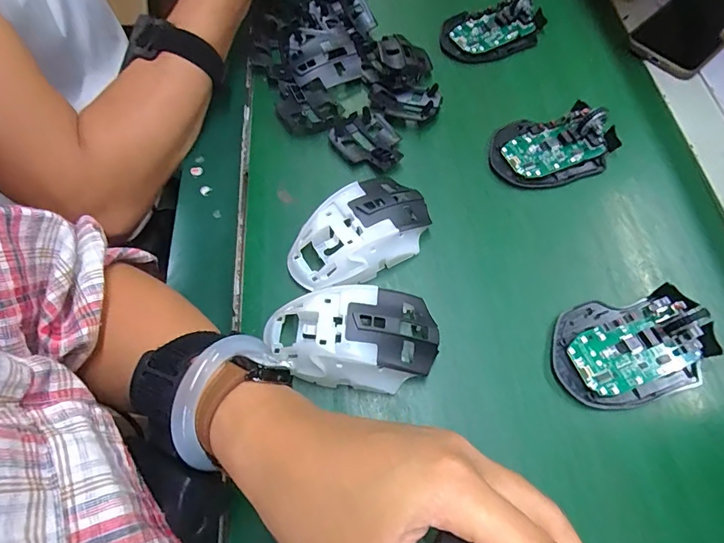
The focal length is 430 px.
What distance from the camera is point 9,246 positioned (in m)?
0.20

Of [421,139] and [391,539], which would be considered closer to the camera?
[391,539]

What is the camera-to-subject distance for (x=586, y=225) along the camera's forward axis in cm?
35.1

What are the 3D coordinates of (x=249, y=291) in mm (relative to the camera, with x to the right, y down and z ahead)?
(-86, 16, 326)

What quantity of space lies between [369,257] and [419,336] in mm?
67

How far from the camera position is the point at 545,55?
0.43 metres

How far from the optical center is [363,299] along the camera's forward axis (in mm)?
279

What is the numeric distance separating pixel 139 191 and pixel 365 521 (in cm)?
30.1

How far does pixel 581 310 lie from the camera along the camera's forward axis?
31.5 cm

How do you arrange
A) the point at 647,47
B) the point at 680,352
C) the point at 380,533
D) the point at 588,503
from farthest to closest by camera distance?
the point at 647,47 → the point at 680,352 → the point at 588,503 → the point at 380,533

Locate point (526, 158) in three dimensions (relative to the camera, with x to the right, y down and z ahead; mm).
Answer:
(141, -97, 368)

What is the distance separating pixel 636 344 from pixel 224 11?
40.9cm

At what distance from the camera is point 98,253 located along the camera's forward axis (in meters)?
0.24

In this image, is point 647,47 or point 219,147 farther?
point 647,47

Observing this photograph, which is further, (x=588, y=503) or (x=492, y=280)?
(x=492, y=280)

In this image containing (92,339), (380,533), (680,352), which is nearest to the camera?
(380,533)

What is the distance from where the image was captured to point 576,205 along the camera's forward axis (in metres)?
0.36

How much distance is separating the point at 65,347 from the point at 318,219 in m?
0.17

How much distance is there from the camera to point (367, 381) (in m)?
0.27

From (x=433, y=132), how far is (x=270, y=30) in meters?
0.20

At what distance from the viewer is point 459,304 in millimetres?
318

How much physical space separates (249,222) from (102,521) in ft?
0.76

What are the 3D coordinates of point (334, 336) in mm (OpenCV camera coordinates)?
(-17, 41, 272)
